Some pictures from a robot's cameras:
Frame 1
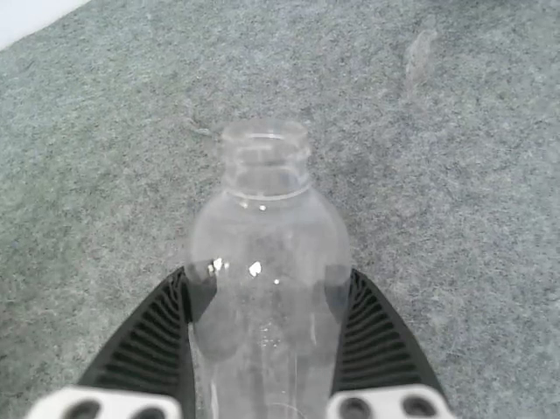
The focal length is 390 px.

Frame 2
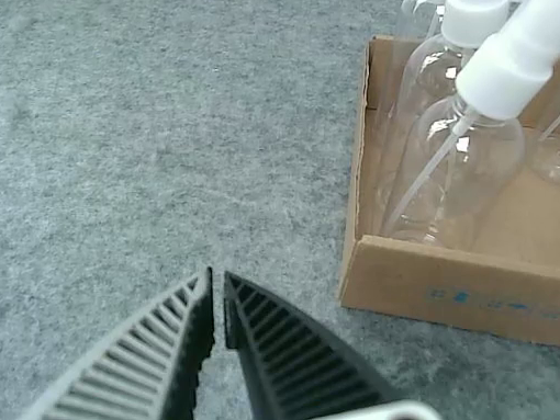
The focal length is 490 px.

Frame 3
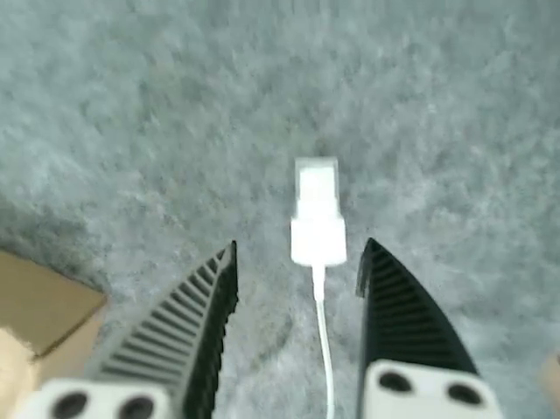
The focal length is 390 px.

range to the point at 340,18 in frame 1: 36.3 cm
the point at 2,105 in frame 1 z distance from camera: 36.2 cm
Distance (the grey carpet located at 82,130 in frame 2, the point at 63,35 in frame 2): 13.5 cm
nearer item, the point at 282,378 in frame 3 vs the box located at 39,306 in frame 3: The box located at 39,306 in frame 3
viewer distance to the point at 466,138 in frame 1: 27.8 cm
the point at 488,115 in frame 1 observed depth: 28.5 cm
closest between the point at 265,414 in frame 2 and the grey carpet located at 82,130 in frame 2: The point at 265,414 in frame 2
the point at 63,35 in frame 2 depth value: 42.3 cm
